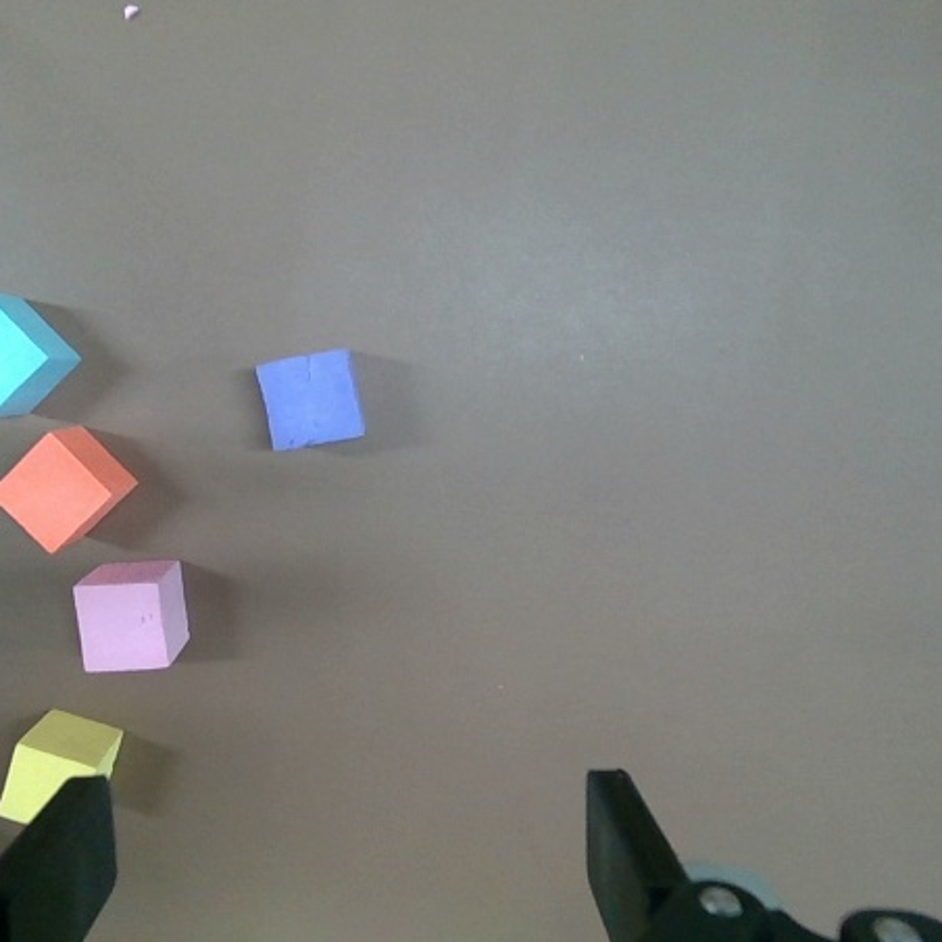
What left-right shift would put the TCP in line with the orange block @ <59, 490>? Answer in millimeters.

That's 218 mm to the left.

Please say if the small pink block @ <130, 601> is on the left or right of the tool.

For the small pink block @ <130, 601>, it's left.

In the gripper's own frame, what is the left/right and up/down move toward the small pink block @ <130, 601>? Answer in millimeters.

It's 174 mm to the left and 62 mm down.

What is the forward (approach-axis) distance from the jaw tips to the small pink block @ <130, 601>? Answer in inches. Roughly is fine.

15 in or so.

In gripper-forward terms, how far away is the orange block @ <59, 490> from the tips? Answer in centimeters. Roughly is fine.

38 cm more.

